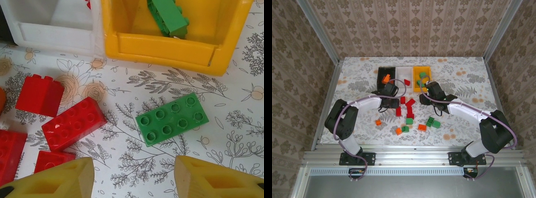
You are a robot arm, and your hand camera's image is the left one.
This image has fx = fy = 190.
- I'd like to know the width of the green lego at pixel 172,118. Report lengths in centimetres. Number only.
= 3.1
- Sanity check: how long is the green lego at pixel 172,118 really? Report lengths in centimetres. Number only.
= 6.3
